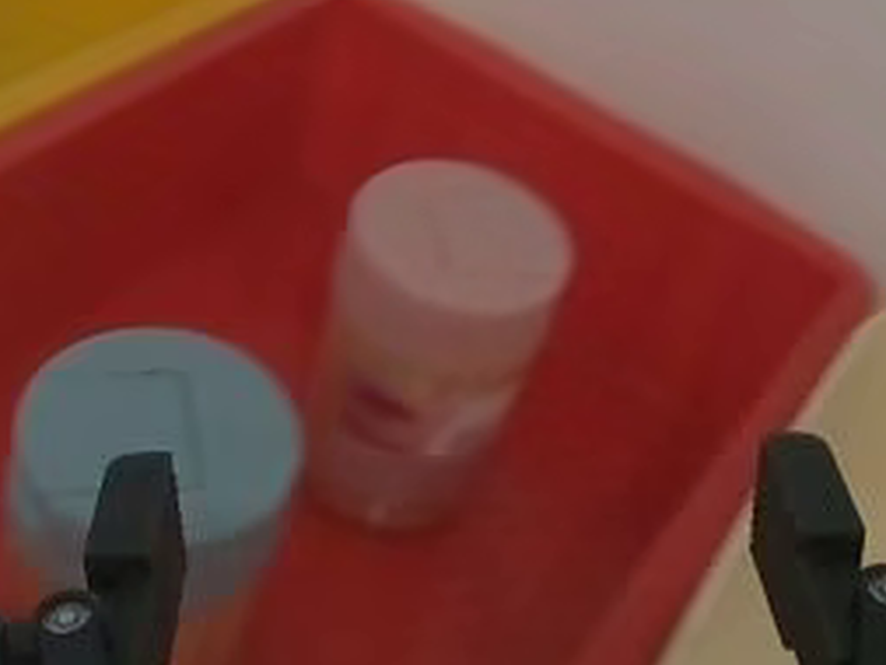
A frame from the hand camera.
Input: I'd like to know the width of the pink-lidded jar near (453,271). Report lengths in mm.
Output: 50 millimetres
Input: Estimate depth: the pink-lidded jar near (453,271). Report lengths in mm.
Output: 322 millimetres
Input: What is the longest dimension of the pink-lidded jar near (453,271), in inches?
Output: 3.8 inches
